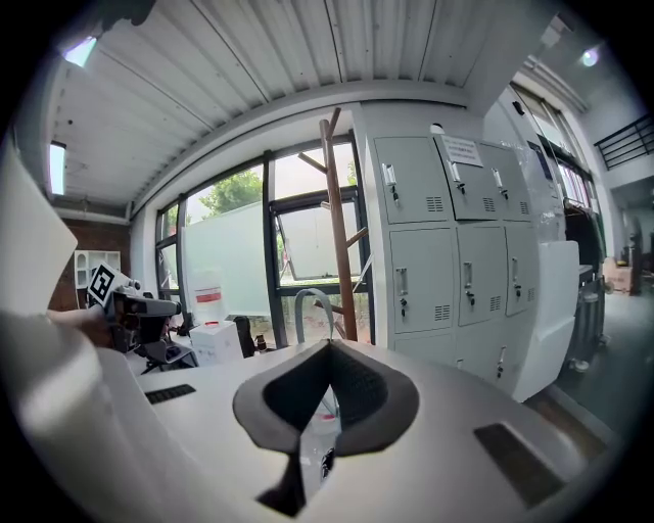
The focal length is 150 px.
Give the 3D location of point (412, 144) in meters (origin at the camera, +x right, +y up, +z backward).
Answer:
(0.396, 0.561, -0.570)

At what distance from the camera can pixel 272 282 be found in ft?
4.90

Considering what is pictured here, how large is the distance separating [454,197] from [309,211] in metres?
1.29

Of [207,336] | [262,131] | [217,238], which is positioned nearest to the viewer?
[207,336]

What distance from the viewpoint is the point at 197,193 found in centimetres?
189.1

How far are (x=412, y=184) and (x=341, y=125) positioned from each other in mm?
1308

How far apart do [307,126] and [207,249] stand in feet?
6.40

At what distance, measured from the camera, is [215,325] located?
3.578ft

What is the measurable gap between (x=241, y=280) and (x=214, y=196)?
1.32 m

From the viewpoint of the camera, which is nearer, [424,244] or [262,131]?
[424,244]

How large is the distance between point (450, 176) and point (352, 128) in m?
1.34

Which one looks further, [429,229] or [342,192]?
[342,192]

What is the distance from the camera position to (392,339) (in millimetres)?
602

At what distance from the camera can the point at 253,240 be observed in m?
1.62

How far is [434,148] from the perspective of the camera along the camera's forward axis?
1.803 feet

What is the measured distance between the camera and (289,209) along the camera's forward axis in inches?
60.04

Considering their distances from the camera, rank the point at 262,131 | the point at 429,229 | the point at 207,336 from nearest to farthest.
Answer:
1. the point at 429,229
2. the point at 207,336
3. the point at 262,131

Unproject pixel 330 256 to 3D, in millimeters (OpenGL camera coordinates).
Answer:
(22, 64, -1618)

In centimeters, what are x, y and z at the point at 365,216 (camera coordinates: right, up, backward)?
(32.3, 41.3, -130.4)

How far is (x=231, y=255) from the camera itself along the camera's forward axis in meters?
1.69

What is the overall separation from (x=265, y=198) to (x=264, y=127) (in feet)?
2.61

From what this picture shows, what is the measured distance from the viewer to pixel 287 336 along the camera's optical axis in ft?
5.33

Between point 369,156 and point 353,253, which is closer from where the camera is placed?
point 369,156
